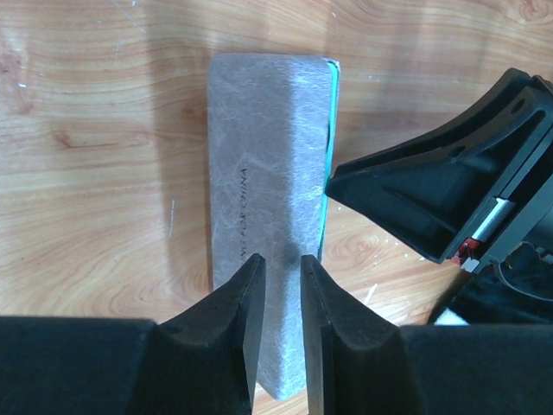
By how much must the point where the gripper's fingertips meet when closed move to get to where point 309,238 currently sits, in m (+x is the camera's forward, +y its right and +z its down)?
(0.006, 0.011, -0.007)

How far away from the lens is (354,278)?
1.017 feet

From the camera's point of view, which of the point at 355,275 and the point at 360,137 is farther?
the point at 355,275

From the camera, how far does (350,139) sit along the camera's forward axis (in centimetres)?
25.8

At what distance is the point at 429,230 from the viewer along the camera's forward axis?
22.1cm

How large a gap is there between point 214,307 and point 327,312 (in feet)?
0.087

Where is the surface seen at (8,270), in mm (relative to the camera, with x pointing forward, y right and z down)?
(177, -127, 30)

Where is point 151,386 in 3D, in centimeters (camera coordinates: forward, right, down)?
(3.4, -1.1, 1.6)

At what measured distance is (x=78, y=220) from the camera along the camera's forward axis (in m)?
0.186

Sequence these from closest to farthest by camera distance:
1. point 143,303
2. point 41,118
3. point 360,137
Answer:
point 41,118
point 143,303
point 360,137

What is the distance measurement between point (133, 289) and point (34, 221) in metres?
0.063

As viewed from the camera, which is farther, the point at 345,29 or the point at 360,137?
the point at 360,137

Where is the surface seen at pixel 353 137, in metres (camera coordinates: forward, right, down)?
(0.258, 0.054, -0.049)

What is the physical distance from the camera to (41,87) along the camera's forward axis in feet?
0.527

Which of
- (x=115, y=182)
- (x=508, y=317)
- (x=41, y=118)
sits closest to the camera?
(x=41, y=118)

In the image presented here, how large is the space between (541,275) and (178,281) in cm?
32.8

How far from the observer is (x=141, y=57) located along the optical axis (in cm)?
17.6

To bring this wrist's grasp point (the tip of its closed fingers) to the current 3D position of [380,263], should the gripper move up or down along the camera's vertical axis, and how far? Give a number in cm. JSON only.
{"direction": "down", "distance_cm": 2.8}

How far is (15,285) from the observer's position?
0.592 ft

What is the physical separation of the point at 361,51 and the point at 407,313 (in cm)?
25.6

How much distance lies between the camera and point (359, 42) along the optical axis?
9.26 inches

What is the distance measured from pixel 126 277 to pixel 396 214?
0.161 metres

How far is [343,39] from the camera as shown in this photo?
22.8 cm

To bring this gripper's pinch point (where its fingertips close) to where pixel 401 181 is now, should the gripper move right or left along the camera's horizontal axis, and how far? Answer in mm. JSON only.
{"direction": "right", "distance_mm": 69}

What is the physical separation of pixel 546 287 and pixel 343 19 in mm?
310

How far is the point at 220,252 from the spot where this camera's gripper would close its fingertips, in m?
0.057
